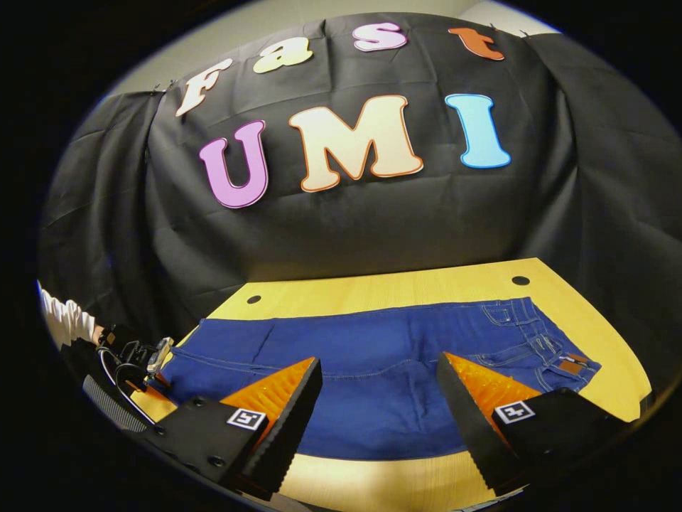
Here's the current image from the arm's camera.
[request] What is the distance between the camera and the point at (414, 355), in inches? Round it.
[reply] I'd say 15 inches.
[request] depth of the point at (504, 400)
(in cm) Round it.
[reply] The depth is 7 centimetres.
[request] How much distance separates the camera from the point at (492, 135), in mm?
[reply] That's 511 millimetres.
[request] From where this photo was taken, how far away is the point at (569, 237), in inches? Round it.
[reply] 22 inches, roughly.
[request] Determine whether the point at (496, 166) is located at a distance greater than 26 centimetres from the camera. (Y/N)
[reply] Y
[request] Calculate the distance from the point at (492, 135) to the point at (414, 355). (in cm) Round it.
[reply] About 72 centimetres, straight-line.
